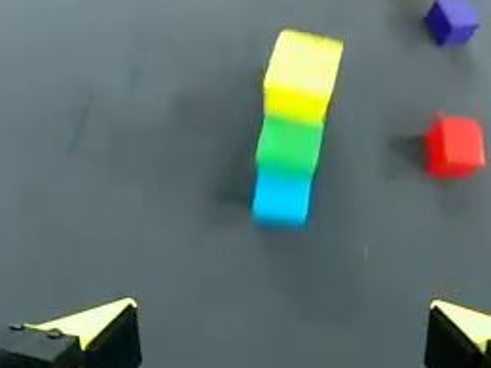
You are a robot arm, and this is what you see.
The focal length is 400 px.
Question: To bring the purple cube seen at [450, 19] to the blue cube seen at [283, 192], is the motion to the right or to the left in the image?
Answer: left

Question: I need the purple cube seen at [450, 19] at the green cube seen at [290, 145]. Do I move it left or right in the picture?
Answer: left

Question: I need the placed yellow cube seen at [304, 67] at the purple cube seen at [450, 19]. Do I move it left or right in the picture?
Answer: right

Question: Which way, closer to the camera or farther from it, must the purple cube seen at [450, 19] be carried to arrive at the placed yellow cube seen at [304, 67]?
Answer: closer

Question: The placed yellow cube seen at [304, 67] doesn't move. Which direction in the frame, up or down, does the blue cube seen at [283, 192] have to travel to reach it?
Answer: up

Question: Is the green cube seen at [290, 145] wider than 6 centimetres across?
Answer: nope

